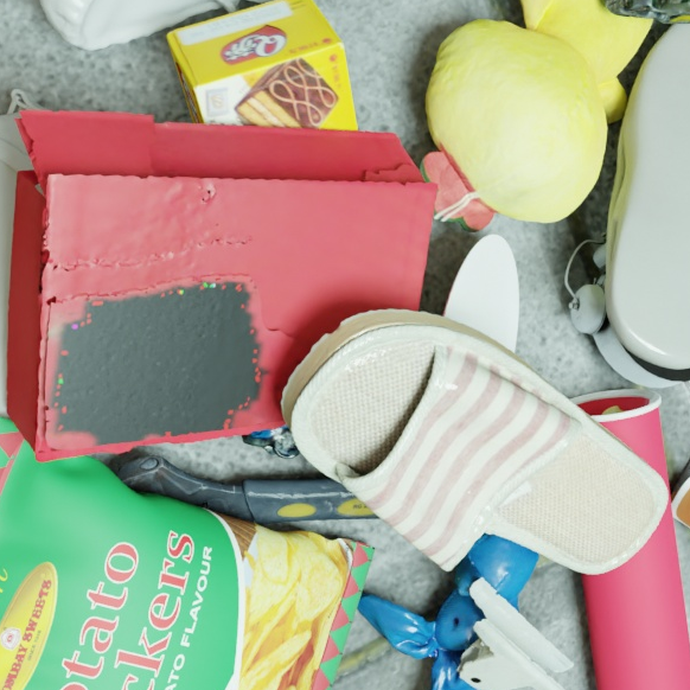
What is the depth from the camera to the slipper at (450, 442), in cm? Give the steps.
Opposite edges: (320, 337), (611, 571)
Physical size parallel to the image plane ≈ 20.2 cm
Size in pixels = √((611 − 320)² + (571 − 337)²) = 373 px
Focal length ≈ 1090 px
Distance from the camera = focal length × physical size ÷ size in pixels = 1090 × 20.2 ÷ 373 = 59.0 cm
